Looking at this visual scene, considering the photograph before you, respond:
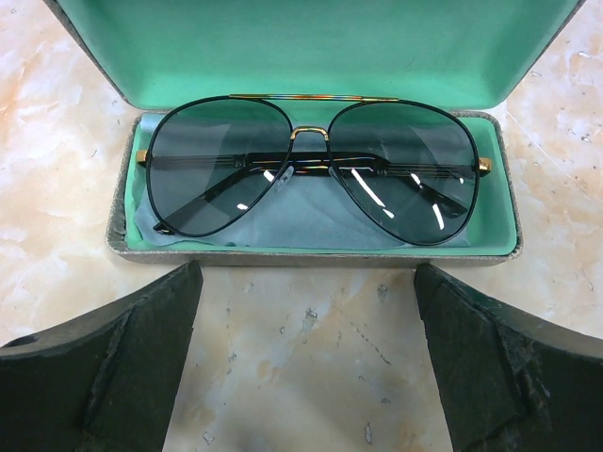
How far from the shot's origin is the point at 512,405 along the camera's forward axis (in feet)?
0.259

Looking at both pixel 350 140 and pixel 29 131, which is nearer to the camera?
pixel 350 140

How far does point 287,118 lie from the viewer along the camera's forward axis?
15.0 cm

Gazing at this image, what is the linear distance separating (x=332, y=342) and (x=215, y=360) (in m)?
0.046

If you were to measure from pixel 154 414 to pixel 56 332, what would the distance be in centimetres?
4.1

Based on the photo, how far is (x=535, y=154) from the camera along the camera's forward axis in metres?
0.170

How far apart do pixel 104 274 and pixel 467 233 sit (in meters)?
0.153

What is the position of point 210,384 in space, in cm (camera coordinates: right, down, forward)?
(-3.7, 6.0, 14.0)

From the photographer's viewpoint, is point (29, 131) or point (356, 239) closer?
point (356, 239)

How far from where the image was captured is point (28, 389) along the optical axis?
59 millimetres

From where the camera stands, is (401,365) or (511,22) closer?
(511,22)

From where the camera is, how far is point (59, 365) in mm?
66

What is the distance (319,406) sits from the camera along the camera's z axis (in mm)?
137

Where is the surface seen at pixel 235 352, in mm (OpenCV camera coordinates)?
(-28, 49, 144)

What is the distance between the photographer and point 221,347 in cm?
14.4

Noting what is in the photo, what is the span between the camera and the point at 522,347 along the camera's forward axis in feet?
0.246

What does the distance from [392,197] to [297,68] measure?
6.4cm
